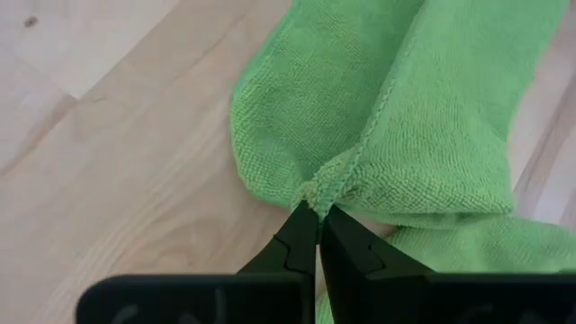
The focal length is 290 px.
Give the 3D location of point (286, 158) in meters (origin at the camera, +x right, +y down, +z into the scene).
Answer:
(-0.002, -0.003, 0.148)

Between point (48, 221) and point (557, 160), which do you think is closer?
point (48, 221)

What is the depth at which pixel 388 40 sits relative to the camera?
0.171m

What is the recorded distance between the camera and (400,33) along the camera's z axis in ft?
0.568

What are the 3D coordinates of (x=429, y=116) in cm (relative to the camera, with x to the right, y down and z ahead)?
(7.1, -2.5, 14.9)

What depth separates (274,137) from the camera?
15.0 centimetres

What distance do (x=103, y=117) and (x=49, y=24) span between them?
0.048m

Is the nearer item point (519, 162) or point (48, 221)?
point (48, 221)

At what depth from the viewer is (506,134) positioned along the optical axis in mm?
179

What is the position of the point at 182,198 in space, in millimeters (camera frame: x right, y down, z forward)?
(-53, 16, 142)

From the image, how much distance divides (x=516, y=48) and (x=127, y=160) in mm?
251

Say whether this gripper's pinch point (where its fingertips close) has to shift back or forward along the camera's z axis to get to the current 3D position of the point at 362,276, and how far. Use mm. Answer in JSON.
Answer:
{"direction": "back", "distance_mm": 50}

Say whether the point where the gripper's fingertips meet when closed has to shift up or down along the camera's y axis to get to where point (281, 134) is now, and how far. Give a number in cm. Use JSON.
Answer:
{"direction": "up", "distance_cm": 3.5}

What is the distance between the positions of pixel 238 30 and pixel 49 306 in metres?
0.156

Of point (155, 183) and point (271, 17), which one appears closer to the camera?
point (155, 183)

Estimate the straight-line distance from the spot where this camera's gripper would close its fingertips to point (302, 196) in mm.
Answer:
9

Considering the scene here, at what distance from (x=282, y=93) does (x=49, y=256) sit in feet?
0.426

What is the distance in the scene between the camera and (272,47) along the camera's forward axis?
15.7cm

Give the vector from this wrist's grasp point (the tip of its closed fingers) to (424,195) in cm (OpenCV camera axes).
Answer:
(4.9, -0.5, 1.8)

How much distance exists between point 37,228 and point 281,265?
0.126m

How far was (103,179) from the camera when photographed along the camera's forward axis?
0.133 metres

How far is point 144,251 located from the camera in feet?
0.445

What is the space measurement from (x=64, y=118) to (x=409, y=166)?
15.8 cm

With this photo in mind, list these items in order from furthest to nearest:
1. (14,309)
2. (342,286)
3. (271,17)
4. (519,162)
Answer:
(519,162), (271,17), (14,309), (342,286)

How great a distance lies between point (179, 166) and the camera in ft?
0.468

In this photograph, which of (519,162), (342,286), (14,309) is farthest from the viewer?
(519,162)

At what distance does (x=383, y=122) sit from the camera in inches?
5.43
